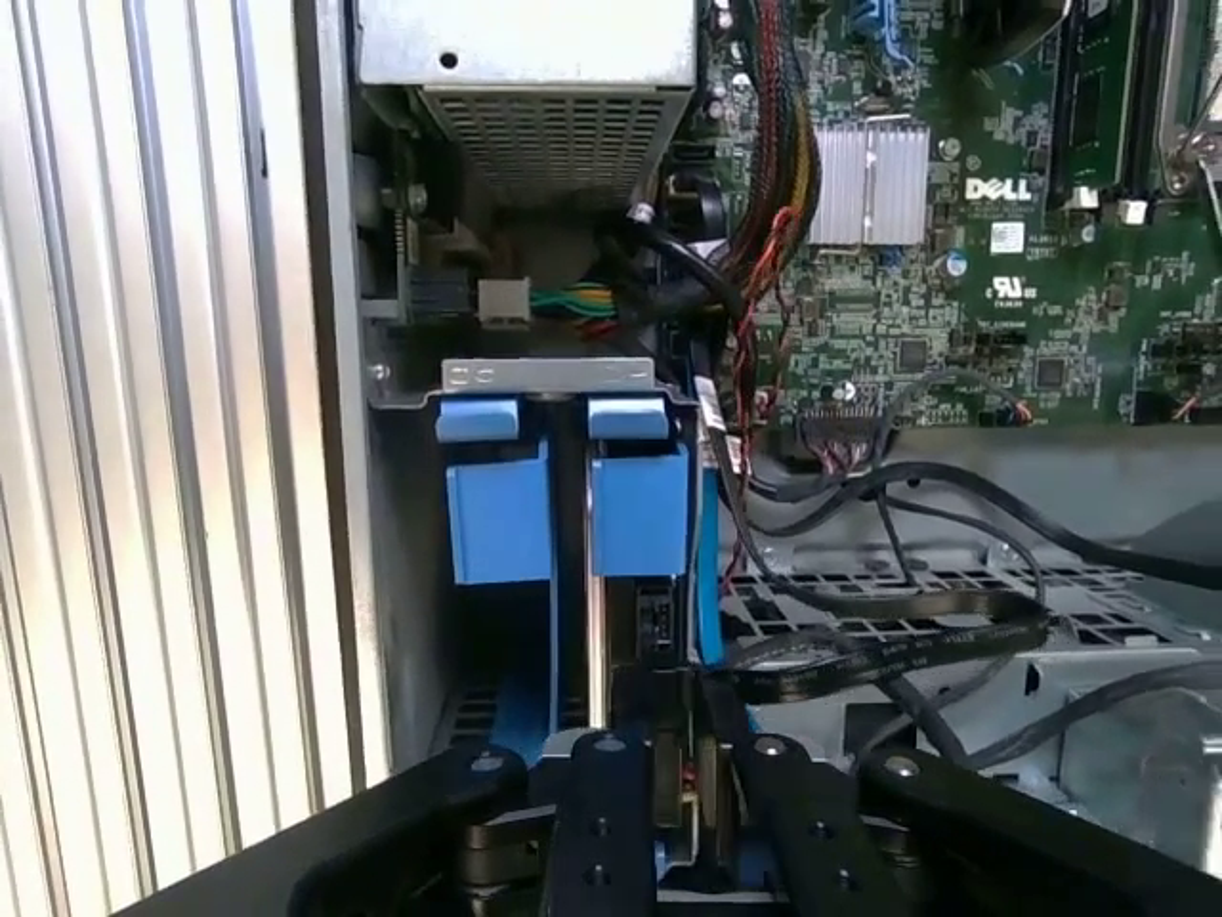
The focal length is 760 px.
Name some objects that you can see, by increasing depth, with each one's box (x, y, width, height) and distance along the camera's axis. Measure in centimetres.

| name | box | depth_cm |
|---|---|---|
| silver heatsink | [357, 0, 340, 208] | 14.7 |
| black cable | [626, 220, 121, 101] | 21.6 |
| black cable | [968, 661, 254, 109] | 22.0 |
| multicolored wire bundle | [718, 0, 103, 495] | 22.0 |
| multicolored wire bundle | [531, 283, 86, 36] | 22.7 |
| silver heatsink | [808, 122, 122, 124] | 28.1 |
| green motherboard | [705, 0, 517, 426] | 29.6 |
| black cable | [873, 367, 150, 99] | 29.7 |
| black cable | [748, 474, 100, 30] | 29.8 |
| corrugated metal panel | [0, 0, 353, 917] | 32.4 |

